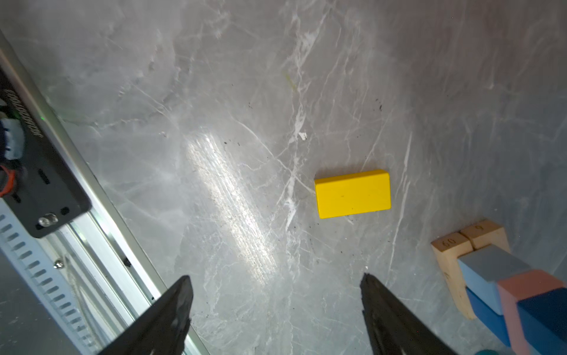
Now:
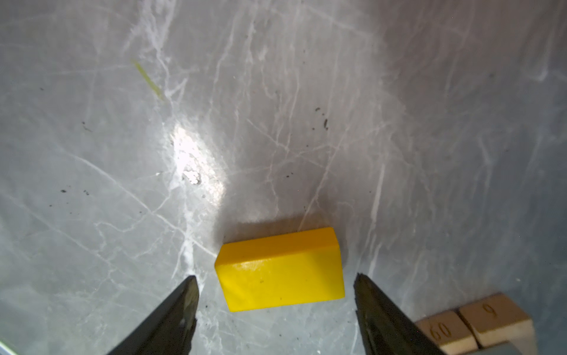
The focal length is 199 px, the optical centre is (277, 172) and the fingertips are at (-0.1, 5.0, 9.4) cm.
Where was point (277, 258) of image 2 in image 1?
[353, 179]
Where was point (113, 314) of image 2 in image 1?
[230, 233]
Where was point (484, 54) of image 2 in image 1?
[461, 75]
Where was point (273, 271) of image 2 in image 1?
[350, 188]
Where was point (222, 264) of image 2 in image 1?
[320, 183]
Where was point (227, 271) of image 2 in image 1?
[322, 188]
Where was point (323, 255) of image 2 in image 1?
[380, 179]
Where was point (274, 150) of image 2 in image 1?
[351, 121]
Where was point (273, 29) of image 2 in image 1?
[357, 60]
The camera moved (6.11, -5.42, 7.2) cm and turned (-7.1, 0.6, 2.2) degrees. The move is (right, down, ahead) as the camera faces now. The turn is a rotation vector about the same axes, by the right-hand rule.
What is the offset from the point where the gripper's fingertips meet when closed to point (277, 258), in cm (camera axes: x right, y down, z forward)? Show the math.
Match in image 1: (353, 179)
Lens distortion: small
Corrected for the turn = (353, 179) rotated by (7.1, -0.6, -2.2) degrees = (351, 151)
Parallax in y = 151 - 258 = -107 px
Pixels from centre = 151 - 172 = -21 px
Depth = (focal length * move down - pixels from centre * move ahead) / parallax = (199 * (-5.42) - (-21) * 7.2) / (-107) = (-1078.58 - (-151.2)) / (-107) = -927.38 / (-107) = 8.7 cm
Right of the camera: about 0.0 cm
Down from the camera: about 3.5 cm
From the fingertips = (right, down, depth) - fingertips = (0.0, 3.5, 8.7) - (-0.1, 5.0, 9.4) = (0.1, -1.5, -0.7) cm
Between the fingers? maybe
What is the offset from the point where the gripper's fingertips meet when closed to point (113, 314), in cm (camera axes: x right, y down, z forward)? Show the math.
Match in image 1: (230, 233)
Lens distortion: small
Corrected for the turn = (230, 233) rotated by (7.1, -0.6, -2.2) degrees = (231, 209)
Parallax in x = 231 - 113 = 118 px
Pixels from centre = 231 - 277 = -46 px
Depth = (focal length * move right - pixels from centre * move ahead) / parallax = (199 * 6.11 - (-46) * 7.2) / 118 = (1215.89 - (-331.2)) / 118 = 1547.09 / 118 = 13.1 cm
Right of the camera: about -10.8 cm
Down from the camera: about 8.8 cm
From the fingertips = (right, down, depth) - fingertips = (-10.8, 8.8, 13.1) - (-0.1, 5.0, 9.4) = (-10.7, 3.8, 3.7) cm
Between the fingers? no
